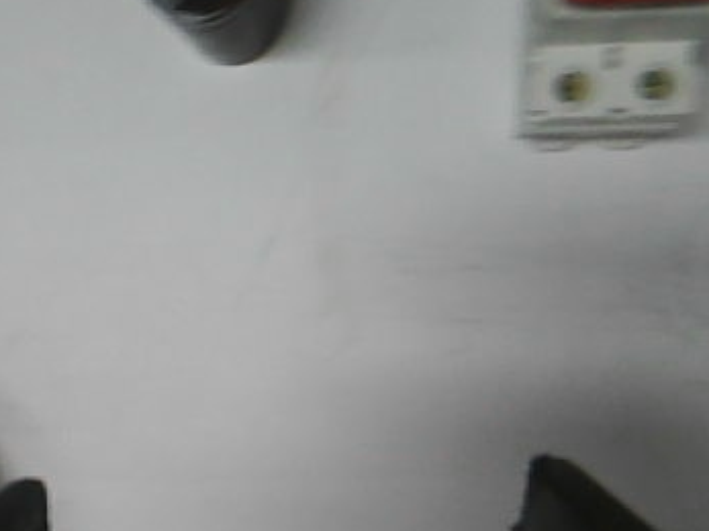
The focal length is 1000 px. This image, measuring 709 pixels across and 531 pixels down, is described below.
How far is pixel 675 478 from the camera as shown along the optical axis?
0.884 feet

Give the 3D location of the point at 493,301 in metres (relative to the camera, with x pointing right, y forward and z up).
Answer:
(0.037, 0.274, -0.010)

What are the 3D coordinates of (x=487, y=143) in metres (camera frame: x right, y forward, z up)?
(0.036, 0.275, 0.033)

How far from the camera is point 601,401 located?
27.1 centimetres

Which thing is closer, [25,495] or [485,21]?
[25,495]

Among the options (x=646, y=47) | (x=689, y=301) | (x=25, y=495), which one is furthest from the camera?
(x=689, y=301)

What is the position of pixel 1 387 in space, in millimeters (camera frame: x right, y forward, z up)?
(-102, 284, -35)

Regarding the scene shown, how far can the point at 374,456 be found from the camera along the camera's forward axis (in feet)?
0.904

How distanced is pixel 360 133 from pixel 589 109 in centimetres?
6.9

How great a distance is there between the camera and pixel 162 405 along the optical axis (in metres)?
0.280

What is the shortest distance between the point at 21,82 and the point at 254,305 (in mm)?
94

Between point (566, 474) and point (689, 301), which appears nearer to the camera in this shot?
point (566, 474)

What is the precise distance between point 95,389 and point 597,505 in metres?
0.205

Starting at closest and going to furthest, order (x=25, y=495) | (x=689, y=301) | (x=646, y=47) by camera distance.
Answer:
1. (x=25, y=495)
2. (x=646, y=47)
3. (x=689, y=301)

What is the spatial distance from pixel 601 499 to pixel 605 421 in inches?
6.78

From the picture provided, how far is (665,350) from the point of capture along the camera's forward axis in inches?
10.65

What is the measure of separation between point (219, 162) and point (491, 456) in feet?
0.360

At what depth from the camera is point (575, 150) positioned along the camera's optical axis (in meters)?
0.273

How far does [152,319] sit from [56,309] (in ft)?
0.094

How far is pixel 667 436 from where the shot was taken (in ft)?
0.886

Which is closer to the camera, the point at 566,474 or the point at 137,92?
the point at 566,474

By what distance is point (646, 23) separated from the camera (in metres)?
0.214

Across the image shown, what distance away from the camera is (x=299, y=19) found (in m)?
0.280
